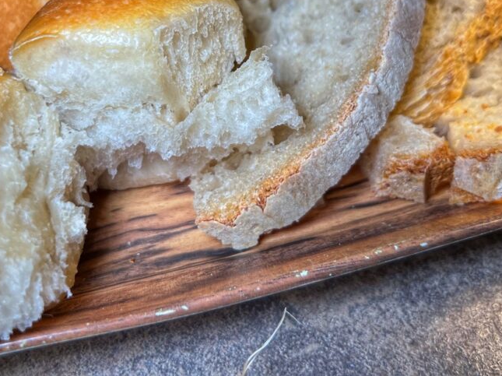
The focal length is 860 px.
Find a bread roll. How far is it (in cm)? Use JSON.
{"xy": [151, 71], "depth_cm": 22.1}
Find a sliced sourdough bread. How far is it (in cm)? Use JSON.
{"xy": [454, 15], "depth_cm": 26.3}
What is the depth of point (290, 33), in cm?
26.7
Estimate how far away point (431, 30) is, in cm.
26.4
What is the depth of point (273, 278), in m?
0.215
